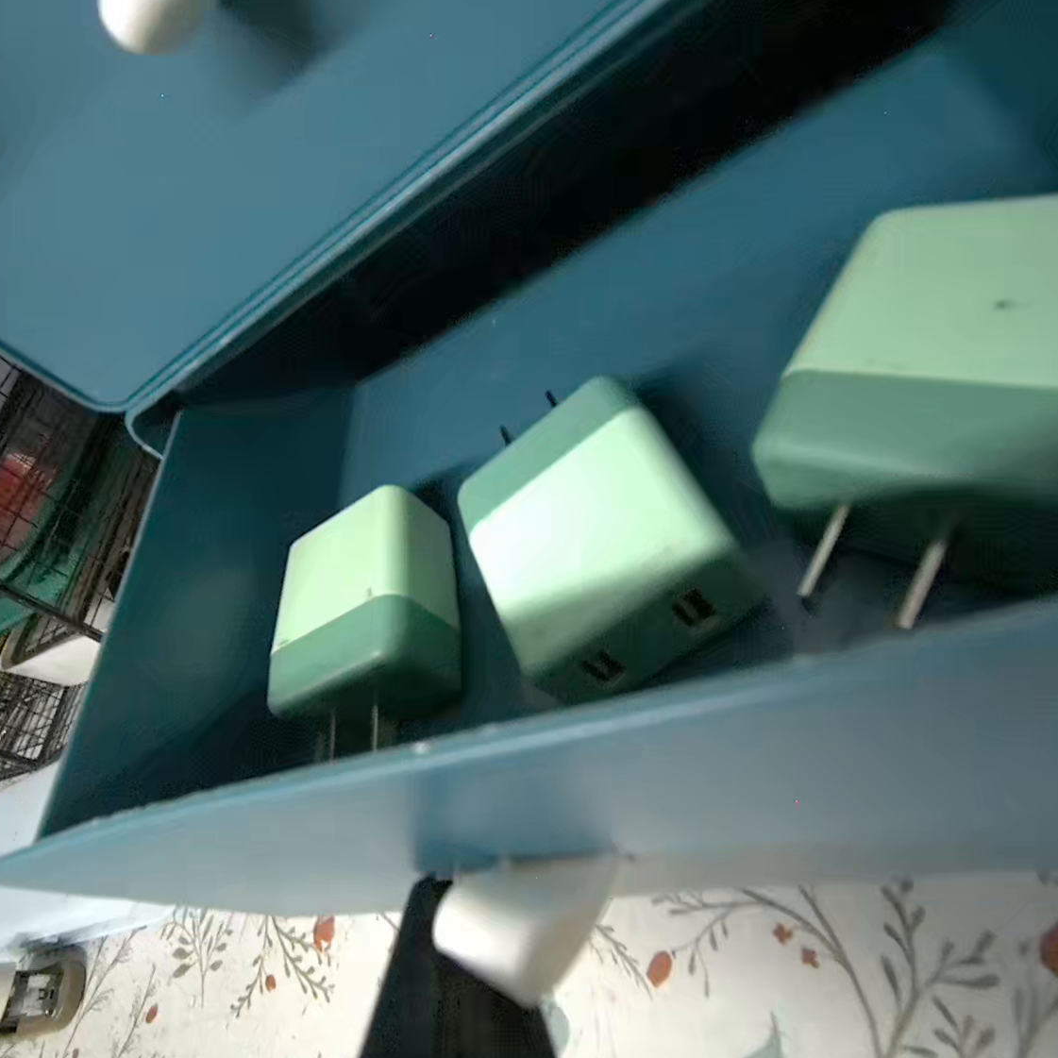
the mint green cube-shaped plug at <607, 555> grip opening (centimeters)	3.8
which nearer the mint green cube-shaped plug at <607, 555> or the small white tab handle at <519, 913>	small white tab handle
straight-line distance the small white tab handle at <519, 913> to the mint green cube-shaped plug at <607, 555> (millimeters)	52
